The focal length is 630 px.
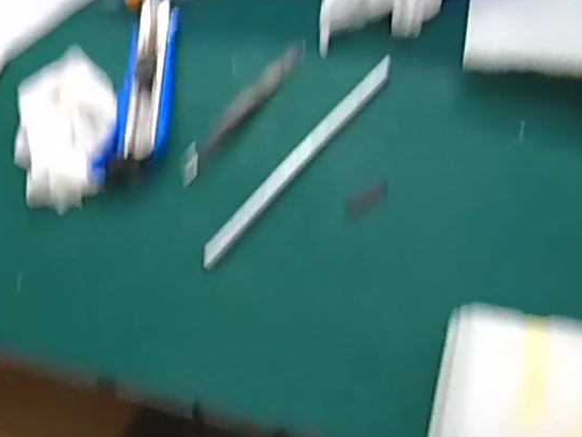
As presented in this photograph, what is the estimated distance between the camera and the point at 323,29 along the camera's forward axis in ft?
1.485

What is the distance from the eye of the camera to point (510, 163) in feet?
1.387

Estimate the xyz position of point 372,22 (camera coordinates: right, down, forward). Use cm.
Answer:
(5.9, -14.3, 45.9)

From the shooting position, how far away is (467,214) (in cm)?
44.0

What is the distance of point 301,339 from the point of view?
39.2 cm

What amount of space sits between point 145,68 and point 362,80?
148 millimetres

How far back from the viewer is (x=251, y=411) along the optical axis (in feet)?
1.252

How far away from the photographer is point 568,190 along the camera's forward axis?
41.7 centimetres

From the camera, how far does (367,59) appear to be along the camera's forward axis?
0.448m

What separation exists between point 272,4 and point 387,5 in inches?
3.50

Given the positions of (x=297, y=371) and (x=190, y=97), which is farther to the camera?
(x=190, y=97)

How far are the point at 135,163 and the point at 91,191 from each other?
0.108 ft

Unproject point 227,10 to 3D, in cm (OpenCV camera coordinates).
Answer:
(-4.8, -15.7, 48.0)

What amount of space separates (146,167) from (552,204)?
275mm

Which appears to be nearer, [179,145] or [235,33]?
[179,145]

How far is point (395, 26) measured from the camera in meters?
0.453

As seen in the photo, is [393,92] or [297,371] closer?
[297,371]

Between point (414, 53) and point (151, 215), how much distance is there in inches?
8.25

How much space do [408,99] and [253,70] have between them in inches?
4.41

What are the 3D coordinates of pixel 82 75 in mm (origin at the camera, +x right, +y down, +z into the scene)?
(-140, -96, 434)

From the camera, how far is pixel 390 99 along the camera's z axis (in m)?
0.437
